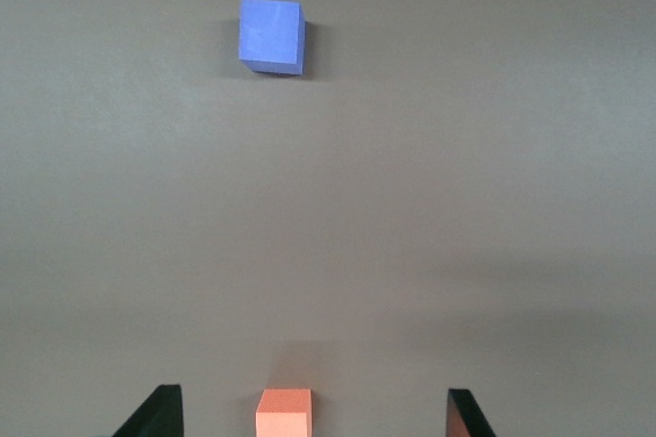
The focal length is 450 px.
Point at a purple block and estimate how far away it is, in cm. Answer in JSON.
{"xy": [272, 35], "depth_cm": 45.9}
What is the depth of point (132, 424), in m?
0.123
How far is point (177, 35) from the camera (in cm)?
51.2
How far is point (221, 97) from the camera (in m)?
0.523
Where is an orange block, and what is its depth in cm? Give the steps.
Position in the image: (284, 425)
Endpoints: (255, 425), (312, 425)
Size in pixels = 312 - 255 = 57 px
Real size ~ 6.7 cm
Depth = focal length * real size / size in pixels = 450 * 6.7 / 57 = 52.9 cm
